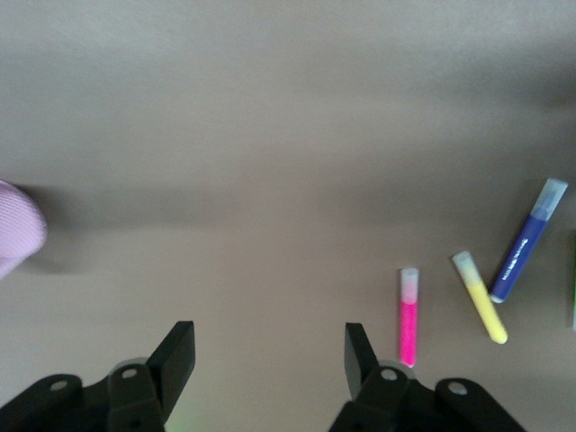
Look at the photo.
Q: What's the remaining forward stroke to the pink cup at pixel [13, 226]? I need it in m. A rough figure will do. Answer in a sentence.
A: The forward distance from the fingertips along the tool axis to the pink cup at pixel [13, 226] is 0.12 m.
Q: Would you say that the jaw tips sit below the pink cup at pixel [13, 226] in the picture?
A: Yes.
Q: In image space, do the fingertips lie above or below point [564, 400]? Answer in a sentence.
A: The fingertips appear above point [564, 400] in the camera image.
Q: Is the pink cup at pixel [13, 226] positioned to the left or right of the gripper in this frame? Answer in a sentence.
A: Aligning the TCP with the pink cup at pixel [13, 226] requires a shift to the left.
